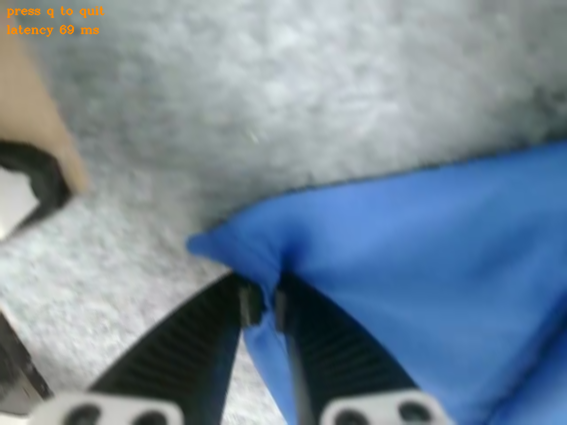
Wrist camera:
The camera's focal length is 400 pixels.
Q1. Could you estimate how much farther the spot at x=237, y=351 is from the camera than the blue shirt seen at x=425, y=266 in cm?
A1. 3.9 centimetres

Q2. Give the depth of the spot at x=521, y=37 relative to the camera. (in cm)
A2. 7.0 centimetres

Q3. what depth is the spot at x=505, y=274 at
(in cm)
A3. 10.0 centimetres

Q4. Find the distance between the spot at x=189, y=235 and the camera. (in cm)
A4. 11.2 centimetres

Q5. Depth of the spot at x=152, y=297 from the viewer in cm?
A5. 13.3 centimetres

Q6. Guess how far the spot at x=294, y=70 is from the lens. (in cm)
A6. 7.9 centimetres

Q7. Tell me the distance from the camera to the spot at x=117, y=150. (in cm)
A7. 9.7 centimetres

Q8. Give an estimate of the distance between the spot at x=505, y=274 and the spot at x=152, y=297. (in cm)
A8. 10.6 centimetres

